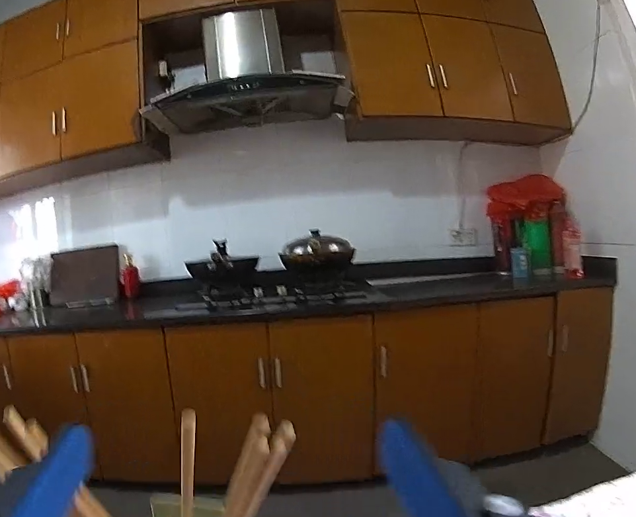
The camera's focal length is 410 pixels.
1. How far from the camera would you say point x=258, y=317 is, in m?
1.38 metres
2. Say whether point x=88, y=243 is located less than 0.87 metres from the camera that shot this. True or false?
False
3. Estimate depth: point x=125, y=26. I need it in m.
1.52 metres
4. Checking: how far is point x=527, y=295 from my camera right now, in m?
1.44 metres
